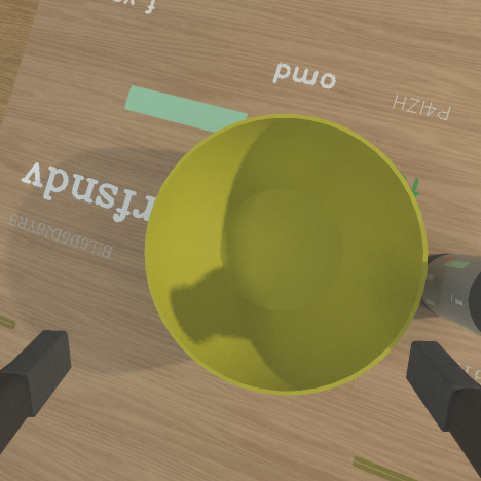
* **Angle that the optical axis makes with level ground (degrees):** 82
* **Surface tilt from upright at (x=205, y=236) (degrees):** 40
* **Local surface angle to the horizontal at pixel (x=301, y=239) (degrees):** 0
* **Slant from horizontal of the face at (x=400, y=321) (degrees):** 83
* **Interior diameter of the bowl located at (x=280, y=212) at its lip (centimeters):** 16.1
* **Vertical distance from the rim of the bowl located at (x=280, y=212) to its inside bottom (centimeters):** 6.5
